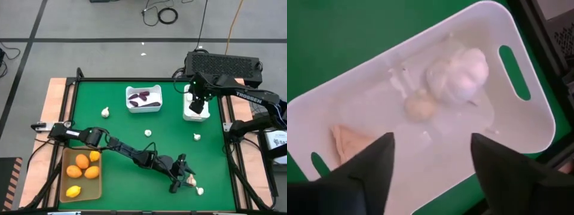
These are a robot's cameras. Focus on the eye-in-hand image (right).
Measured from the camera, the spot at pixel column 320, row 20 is nineteen centimetres away.
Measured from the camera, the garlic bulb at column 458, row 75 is eighteen centimetres away.
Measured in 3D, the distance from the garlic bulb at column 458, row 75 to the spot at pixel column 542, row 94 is seven centimetres.
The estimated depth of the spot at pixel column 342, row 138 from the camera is twenty centimetres.
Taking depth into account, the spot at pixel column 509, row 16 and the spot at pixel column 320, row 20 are eighteen centimetres apart.
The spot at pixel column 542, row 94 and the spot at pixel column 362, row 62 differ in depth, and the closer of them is the spot at pixel column 542, row 94.
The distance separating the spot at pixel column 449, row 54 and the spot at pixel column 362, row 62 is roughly nine centimetres.
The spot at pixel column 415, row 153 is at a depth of twenty-three centimetres.
